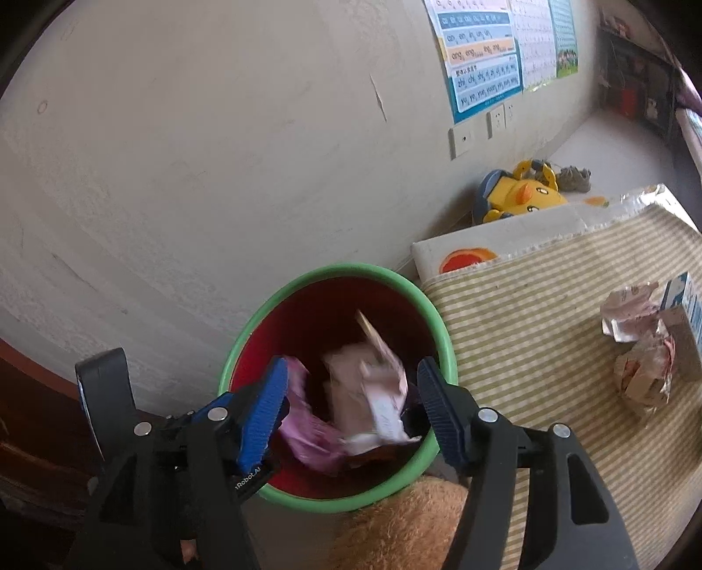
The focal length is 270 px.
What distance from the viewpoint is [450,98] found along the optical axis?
0.45 metres

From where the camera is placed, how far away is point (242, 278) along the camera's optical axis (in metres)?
0.48

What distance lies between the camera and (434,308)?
0.22 meters

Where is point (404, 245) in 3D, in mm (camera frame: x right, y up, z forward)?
(138, 130, 689)

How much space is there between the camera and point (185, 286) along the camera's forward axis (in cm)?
41.4

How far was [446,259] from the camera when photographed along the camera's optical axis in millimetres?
277

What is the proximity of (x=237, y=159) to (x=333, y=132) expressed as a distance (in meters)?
0.17

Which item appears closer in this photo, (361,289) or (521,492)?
(521,492)

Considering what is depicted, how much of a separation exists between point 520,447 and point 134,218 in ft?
1.52

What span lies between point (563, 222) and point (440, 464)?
11.75 inches

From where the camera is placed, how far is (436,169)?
57.5 centimetres

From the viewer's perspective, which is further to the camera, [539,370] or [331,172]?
[331,172]

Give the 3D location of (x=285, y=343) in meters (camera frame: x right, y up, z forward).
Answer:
(-0.086, -0.063, 0.342)

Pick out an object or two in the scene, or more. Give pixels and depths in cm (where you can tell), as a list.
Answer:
- small carton [689, 316]
- yellow duck toy [522, 193]: 56.3 cm
- pink wrapper [307, 434]
- blurred pale crumpled paper [373, 390]
- green-striped cloth [527, 316]: 21.5 cm

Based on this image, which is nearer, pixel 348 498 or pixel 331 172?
pixel 348 498

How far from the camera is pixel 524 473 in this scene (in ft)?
0.49

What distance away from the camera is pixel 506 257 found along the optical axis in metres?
0.25

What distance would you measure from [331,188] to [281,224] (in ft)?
0.37
